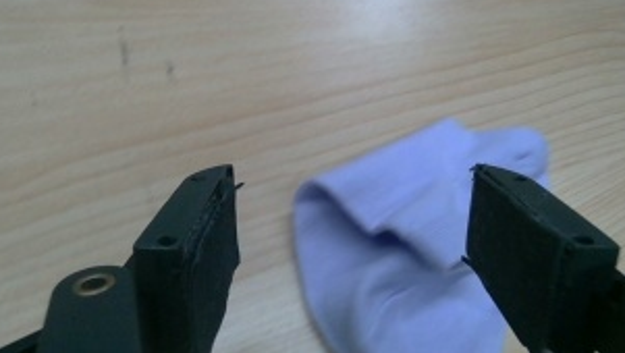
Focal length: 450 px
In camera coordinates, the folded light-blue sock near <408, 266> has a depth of 16.8 cm.
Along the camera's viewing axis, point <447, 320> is 16.6 cm out.
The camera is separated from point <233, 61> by 23.4 cm.
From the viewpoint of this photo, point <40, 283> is 16.3 cm away.
